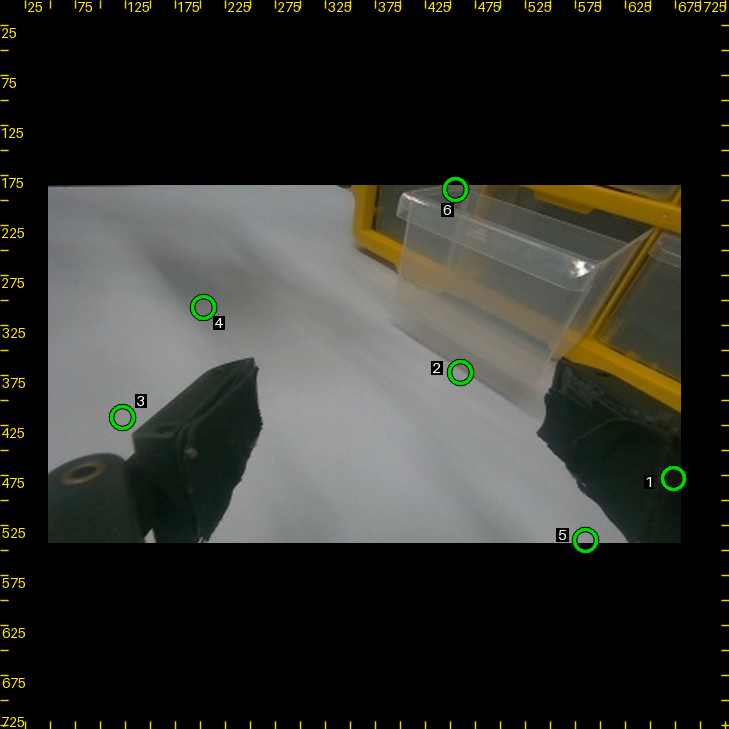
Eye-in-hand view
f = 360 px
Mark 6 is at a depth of 24.9 centimeters.
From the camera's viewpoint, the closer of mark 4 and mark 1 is mark 1.
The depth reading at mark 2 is 25.4 centimeters.
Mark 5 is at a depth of 16.8 centimeters.
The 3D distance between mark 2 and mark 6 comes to 12.8 centimeters.
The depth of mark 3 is 19.0 centimeters.
